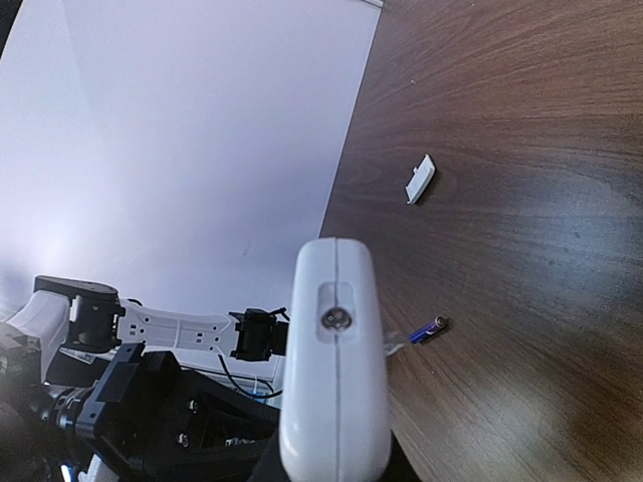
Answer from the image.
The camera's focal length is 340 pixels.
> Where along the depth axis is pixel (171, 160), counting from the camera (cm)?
68.7 centimeters
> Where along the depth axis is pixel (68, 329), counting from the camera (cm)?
35.4 centimeters
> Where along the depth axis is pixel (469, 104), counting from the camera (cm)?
28.9 centimeters
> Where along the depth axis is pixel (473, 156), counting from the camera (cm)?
27.4 centimeters
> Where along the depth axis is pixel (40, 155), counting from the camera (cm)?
60.3 centimeters
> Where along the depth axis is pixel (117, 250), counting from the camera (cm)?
69.7 centimeters
